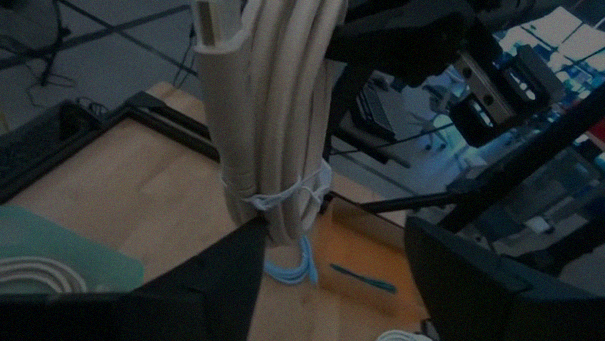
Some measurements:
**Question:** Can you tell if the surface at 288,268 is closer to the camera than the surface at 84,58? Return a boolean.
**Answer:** True

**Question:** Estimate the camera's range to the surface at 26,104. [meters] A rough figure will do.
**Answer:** 1.5

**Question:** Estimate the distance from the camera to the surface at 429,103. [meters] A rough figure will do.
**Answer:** 3.7

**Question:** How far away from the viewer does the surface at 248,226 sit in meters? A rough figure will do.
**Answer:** 0.1

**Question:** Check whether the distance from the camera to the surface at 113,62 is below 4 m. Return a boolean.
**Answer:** True

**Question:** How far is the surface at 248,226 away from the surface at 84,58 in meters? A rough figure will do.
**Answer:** 2.5

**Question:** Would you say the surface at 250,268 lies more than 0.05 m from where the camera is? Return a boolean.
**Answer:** True

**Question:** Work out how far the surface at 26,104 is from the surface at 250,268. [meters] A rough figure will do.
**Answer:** 2.1

